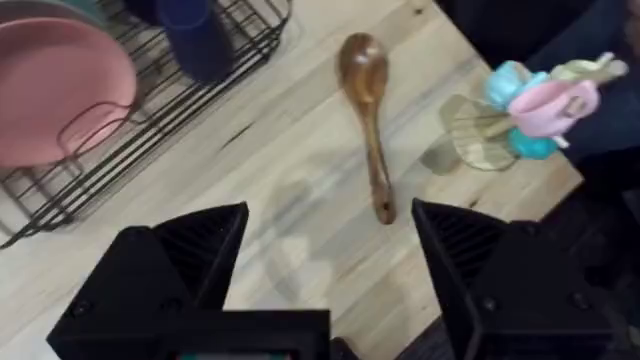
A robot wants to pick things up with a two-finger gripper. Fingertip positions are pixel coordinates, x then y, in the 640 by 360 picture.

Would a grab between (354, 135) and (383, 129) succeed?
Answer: Yes

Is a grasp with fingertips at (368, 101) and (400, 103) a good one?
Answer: No

